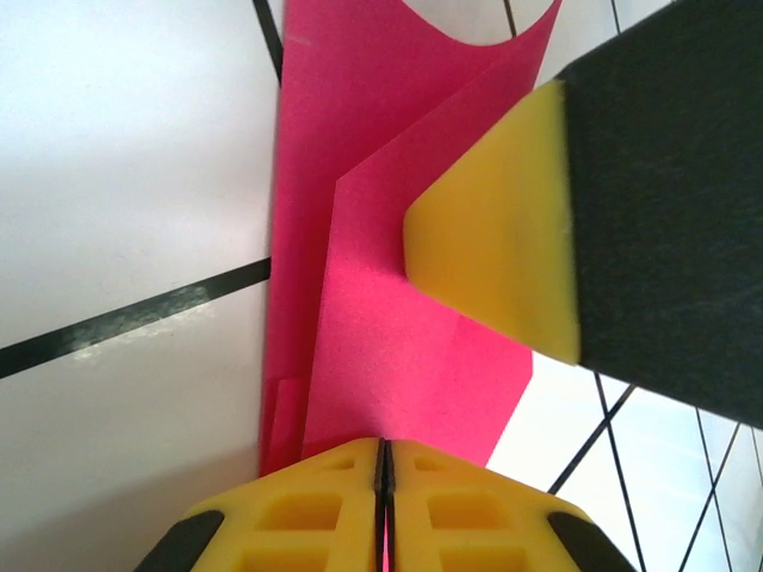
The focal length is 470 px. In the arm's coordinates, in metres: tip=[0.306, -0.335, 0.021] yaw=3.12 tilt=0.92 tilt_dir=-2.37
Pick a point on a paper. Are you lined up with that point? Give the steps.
Paper: at (394, 346)
Spot straight below the gripper: (347, 451)
Gap right in the image: about 0.009 m
Gap up in the image: about 0.022 m
Image right, in the arm's axes = (cos(yaw), sin(yaw)) = (cos(3.12), sin(3.12)) = (-1.000, 0.022)
Image up, in the arm's axes = (-sin(yaw), cos(yaw)) = (-0.022, -1.000)
Move = gap right * image right + gap up * image up = 0.009 * (-1.000, 0.022) + 0.022 * (-0.022, -1.000) = (-0.009, -0.022) m
Goal = tip + move = (0.306, -0.335) + (-0.009, -0.022) = (0.297, -0.357) m
Distance to move = sqrt((-0.009)^2 + (-0.022)^2) = 0.024 m
Lined up (within 0.02 m)? 0.024 >= 0.02, so no
